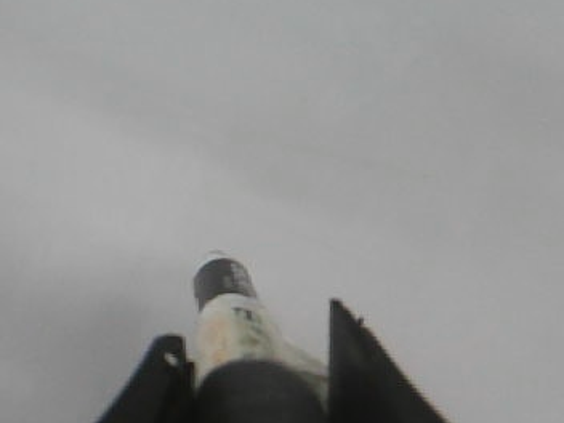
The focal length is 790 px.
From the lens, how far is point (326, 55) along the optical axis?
0.886 feet

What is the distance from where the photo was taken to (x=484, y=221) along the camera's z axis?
28.2 centimetres

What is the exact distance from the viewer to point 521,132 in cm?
27.7

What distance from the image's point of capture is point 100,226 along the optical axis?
30.1cm

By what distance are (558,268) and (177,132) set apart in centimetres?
14.2

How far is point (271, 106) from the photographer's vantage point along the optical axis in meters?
0.27

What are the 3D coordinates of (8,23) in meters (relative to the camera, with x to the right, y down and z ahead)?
(-0.098, -0.067, 0.277)

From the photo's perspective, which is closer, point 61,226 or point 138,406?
point 138,406

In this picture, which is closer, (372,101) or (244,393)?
(244,393)

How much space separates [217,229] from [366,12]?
0.10 metres

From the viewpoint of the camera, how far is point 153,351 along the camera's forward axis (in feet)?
0.34

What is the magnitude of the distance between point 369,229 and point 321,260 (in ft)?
0.07

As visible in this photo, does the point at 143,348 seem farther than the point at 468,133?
Yes

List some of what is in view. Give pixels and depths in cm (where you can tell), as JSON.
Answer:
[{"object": "marker", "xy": [234, 330]}, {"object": "board", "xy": [225, 53], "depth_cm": 27.0}]

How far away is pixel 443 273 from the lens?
0.935 ft

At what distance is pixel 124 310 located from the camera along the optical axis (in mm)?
313

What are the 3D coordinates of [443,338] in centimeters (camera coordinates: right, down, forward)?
(5.8, 4.6, 29.1)
